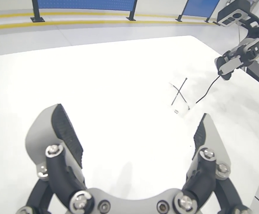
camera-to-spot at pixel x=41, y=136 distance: 7.9 cm
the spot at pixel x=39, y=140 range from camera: 7.9 cm
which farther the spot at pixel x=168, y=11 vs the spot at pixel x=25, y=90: The spot at pixel x=168, y=11
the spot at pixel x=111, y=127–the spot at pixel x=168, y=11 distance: 326.2 cm
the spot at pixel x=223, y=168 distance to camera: 7.9 cm
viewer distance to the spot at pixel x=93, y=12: 209.4 cm
